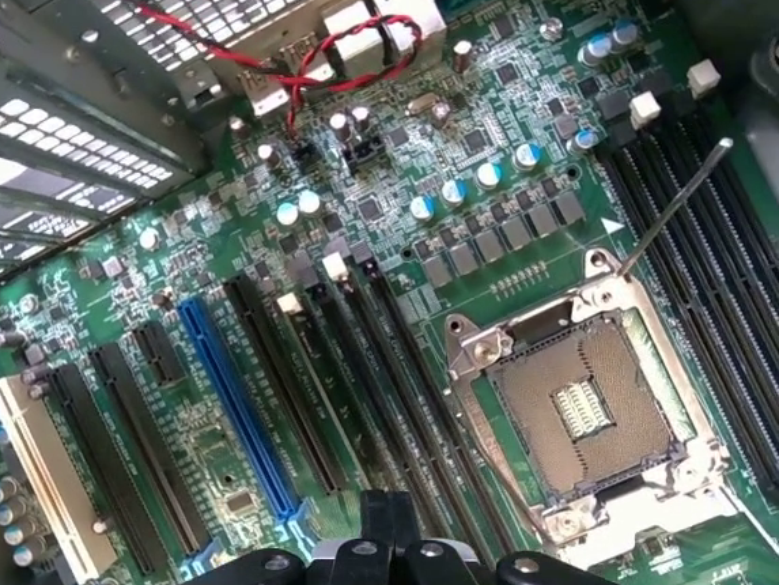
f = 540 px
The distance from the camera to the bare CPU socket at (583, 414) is 19.7 cm.
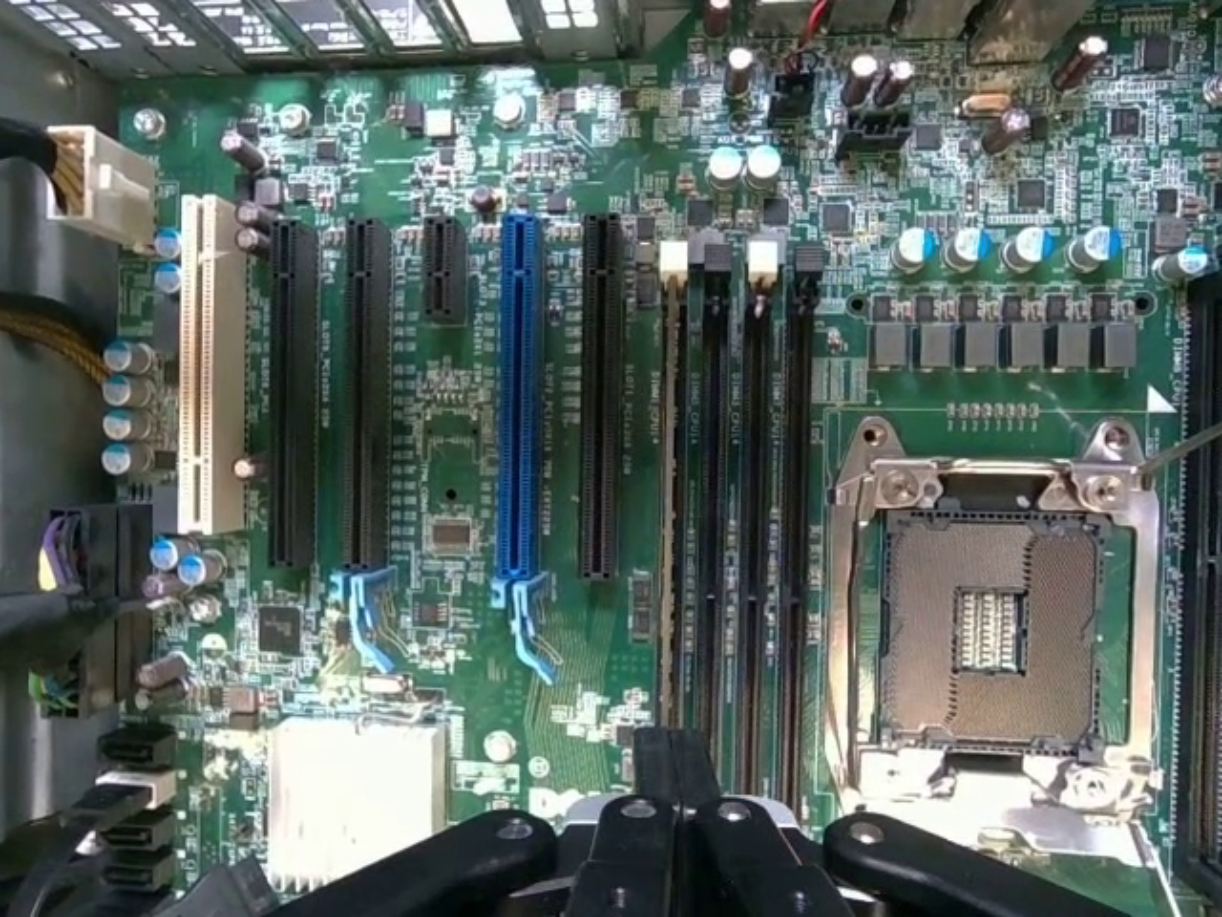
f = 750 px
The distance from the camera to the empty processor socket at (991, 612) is 18.2 cm.
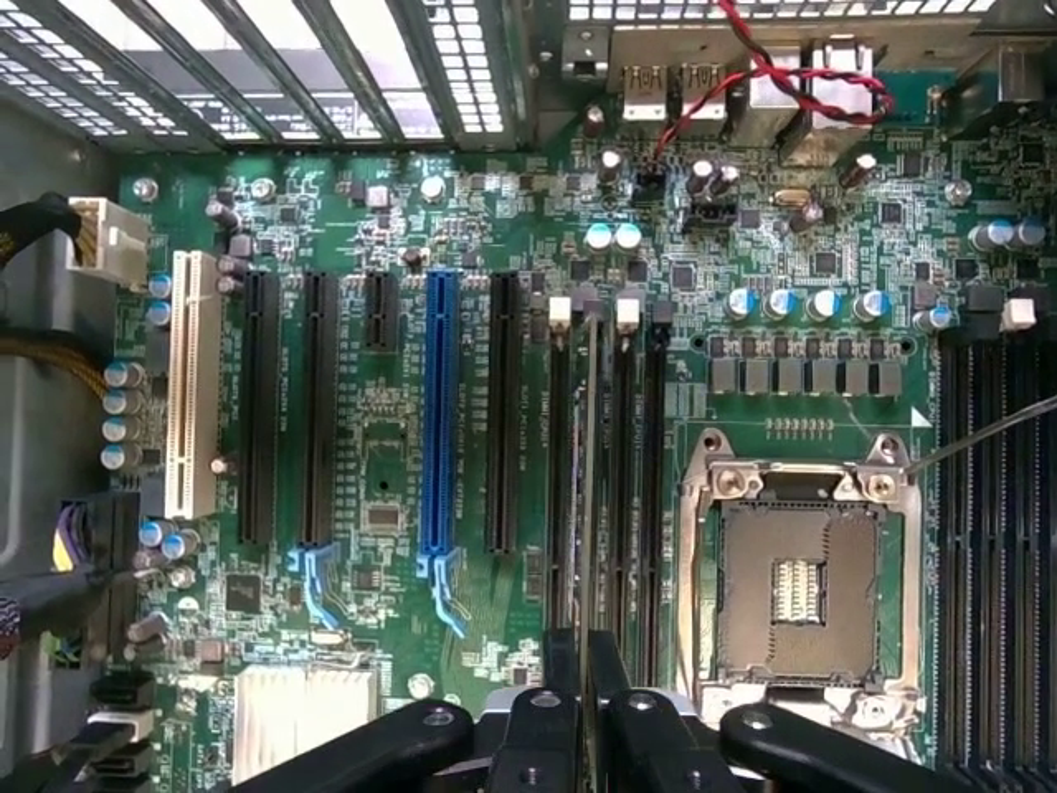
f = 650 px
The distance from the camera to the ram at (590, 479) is 20.9 cm.
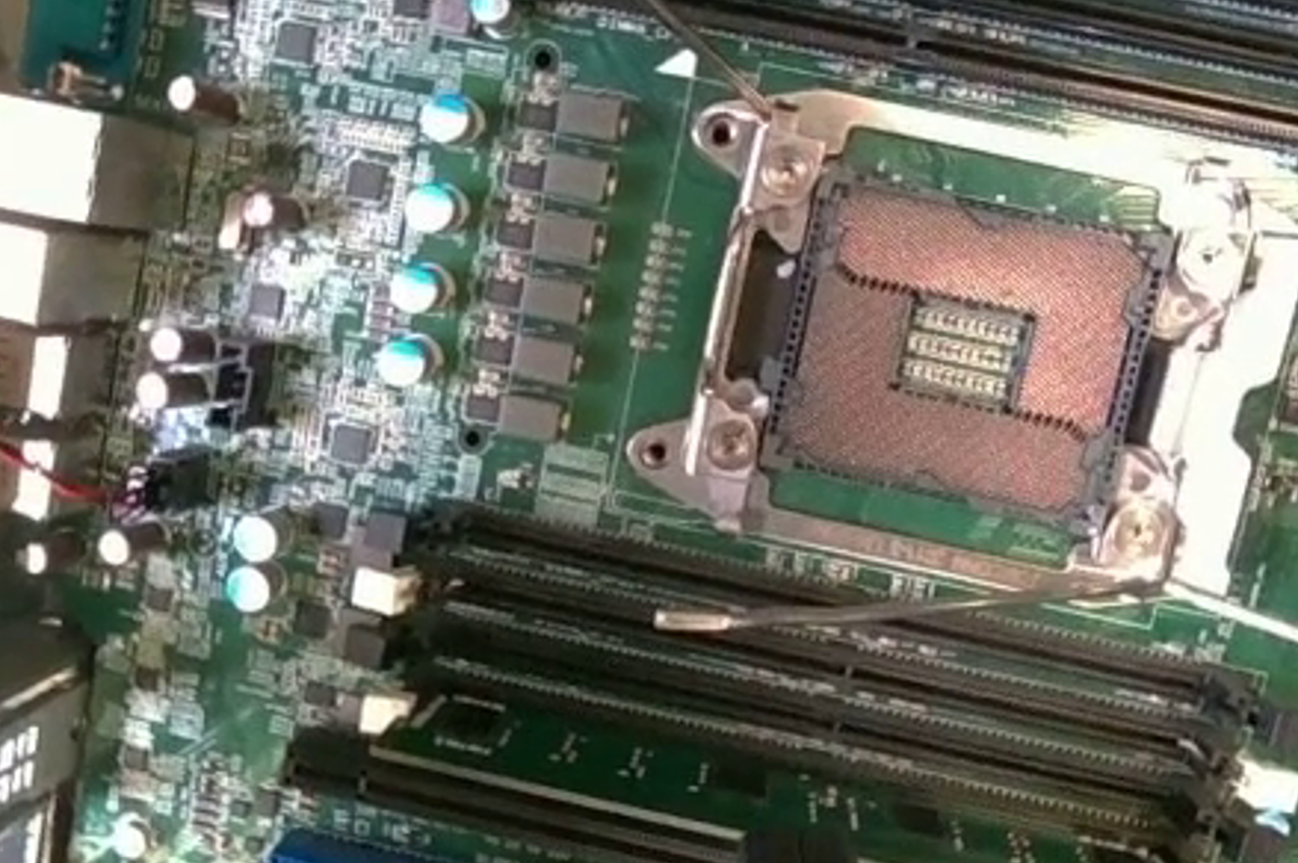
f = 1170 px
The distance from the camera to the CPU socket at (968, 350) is 19.8 cm.
